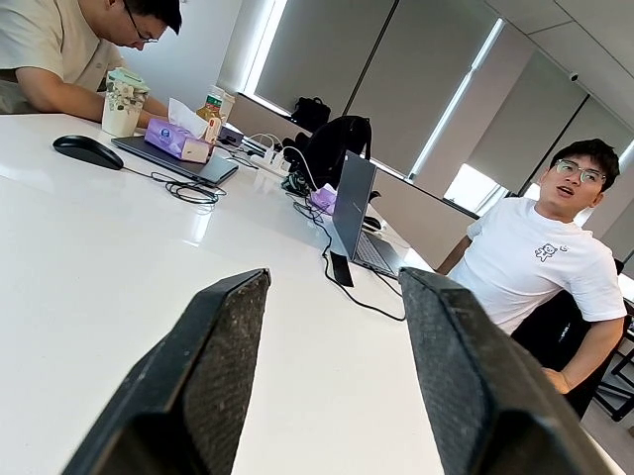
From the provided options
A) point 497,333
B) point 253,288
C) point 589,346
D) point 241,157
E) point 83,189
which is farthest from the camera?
point 241,157

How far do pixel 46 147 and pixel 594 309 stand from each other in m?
1.37

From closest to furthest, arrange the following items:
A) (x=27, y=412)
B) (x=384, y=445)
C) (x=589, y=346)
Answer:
(x=27, y=412) → (x=384, y=445) → (x=589, y=346)

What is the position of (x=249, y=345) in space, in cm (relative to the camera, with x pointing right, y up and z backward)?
(-2.1, -2.4, -8.2)

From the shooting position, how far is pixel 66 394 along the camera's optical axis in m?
0.21

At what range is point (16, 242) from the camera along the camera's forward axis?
0.30 metres

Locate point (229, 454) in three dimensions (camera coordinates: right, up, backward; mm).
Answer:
(-22, -45, -69)

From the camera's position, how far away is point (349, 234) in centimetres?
80.0

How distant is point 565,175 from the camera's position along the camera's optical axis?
2.962 feet

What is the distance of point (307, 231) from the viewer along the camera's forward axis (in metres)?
0.80

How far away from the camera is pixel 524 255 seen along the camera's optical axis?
37.97 inches

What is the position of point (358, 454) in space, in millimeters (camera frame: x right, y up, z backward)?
(30, -185, -283)

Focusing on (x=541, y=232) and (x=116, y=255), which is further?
(x=541, y=232)

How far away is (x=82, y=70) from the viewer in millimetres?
862

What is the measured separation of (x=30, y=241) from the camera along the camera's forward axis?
315 mm

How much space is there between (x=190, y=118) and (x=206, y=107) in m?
0.10

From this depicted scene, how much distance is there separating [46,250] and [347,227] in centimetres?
62.5

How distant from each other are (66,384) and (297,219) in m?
0.68

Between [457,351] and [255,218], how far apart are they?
2.211 feet

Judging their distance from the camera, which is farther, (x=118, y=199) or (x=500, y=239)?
(x=500, y=239)

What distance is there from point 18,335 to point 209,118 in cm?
78.1

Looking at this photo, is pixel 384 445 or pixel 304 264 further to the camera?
pixel 304 264

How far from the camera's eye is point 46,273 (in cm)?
29.1
